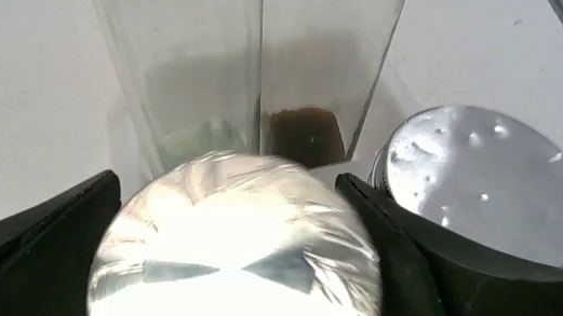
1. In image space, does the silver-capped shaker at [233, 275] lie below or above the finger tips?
Below.
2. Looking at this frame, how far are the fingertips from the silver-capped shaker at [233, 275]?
6.6 cm.
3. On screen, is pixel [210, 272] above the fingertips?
No.
